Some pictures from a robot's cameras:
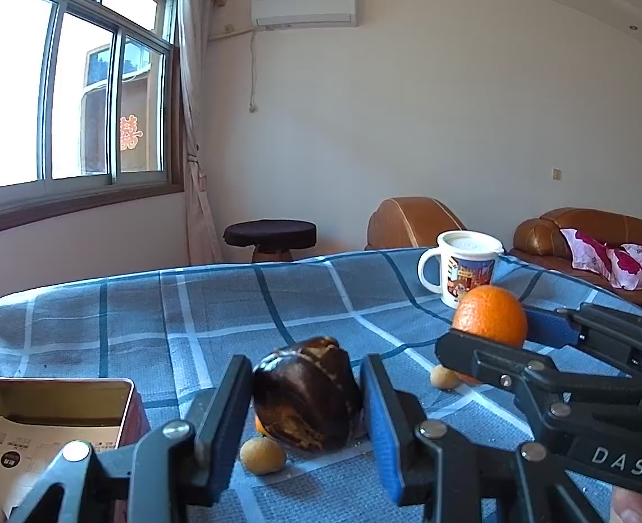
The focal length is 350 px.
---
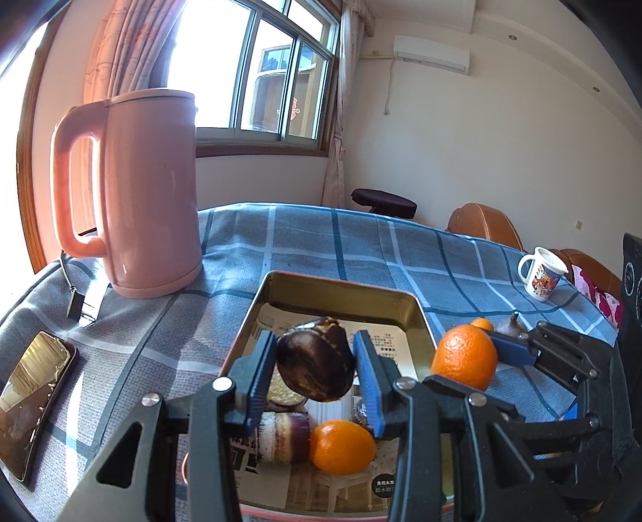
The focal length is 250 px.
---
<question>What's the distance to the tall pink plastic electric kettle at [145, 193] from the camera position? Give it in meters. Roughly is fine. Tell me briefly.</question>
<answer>Its depth is about 0.2 meters.</answer>
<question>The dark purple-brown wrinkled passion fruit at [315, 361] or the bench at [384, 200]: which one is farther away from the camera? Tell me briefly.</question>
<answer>the bench</answer>
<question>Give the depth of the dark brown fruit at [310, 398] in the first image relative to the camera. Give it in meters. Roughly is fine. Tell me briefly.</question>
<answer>0.1 meters or so.</answer>
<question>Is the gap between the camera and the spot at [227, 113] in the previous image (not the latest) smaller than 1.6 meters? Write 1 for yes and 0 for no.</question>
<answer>0</answer>
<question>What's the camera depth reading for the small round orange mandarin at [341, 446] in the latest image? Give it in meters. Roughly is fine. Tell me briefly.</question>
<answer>0.1 meters, roughly.</answer>
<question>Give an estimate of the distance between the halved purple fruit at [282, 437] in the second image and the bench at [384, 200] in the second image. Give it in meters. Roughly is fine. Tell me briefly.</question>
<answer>About 2.1 meters.</answer>
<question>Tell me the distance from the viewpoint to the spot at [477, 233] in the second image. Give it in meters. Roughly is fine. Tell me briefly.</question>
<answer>Maybe 1.3 meters.</answer>
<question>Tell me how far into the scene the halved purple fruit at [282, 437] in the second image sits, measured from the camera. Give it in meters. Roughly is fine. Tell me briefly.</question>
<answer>About 0.1 meters from the camera.</answer>
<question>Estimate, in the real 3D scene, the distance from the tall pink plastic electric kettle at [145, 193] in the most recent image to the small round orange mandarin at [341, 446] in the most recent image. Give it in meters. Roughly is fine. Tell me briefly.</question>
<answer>Somewhere around 0.3 meters.</answer>
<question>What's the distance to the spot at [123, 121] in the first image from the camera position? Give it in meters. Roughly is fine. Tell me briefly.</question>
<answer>Looks like 1.7 meters.</answer>
